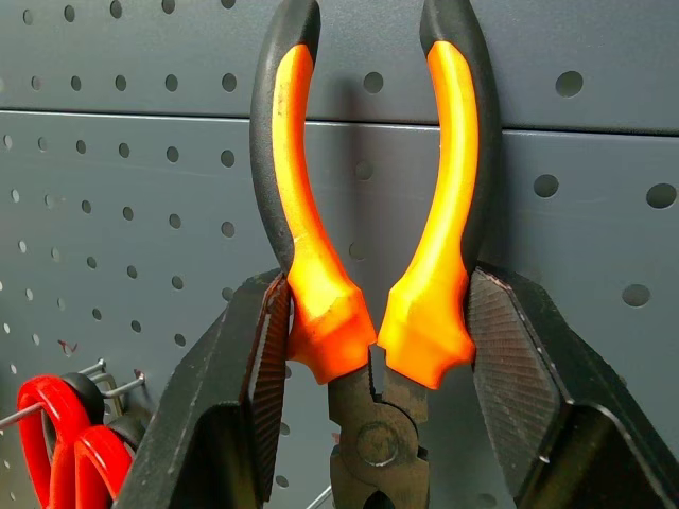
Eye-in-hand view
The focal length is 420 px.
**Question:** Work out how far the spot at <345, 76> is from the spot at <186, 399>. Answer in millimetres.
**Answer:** 100

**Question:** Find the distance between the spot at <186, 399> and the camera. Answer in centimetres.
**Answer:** 6.1

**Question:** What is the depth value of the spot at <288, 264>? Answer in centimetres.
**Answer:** 8.8

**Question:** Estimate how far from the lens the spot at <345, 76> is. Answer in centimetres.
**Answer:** 12.3

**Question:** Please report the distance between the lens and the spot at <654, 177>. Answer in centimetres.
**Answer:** 9.9

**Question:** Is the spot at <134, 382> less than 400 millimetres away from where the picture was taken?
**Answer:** Yep

